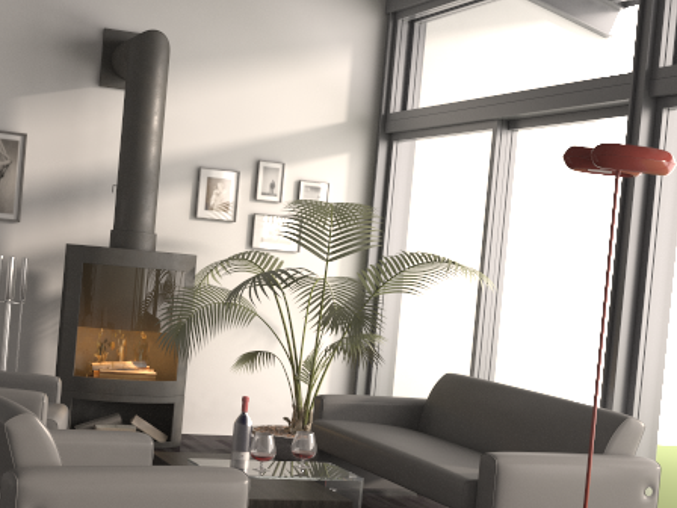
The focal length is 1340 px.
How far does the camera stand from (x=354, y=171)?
9.61 meters

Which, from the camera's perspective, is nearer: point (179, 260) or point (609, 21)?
point (179, 260)

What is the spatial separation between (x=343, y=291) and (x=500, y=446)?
10.4ft

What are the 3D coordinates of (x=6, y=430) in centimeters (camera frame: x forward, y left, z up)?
(421, 105, -56)

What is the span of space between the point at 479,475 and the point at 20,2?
4.82 meters

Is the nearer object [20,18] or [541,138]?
[20,18]

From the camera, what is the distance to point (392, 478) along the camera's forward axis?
6.25 m

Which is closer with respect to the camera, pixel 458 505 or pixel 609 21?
pixel 458 505

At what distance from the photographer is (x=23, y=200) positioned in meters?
8.74

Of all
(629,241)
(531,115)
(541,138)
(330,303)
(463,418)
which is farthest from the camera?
(541,138)

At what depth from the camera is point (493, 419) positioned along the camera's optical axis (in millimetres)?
6778

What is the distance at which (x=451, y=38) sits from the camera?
9.87m

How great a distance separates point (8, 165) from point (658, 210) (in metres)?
4.26

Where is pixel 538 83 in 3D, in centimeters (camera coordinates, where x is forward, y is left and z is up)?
(1015, -151, 127)

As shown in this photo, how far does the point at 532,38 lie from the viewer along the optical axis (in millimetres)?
10129

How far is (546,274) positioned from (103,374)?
3638mm

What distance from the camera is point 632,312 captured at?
664 cm

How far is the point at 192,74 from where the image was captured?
9.15 m

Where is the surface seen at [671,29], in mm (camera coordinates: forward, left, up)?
(6611, -1626, 1093)

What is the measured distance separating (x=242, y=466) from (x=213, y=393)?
3.49 metres

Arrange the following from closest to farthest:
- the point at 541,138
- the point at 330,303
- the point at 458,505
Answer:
the point at 458,505 → the point at 330,303 → the point at 541,138

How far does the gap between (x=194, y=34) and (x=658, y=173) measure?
486cm

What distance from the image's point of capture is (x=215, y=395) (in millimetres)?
9268
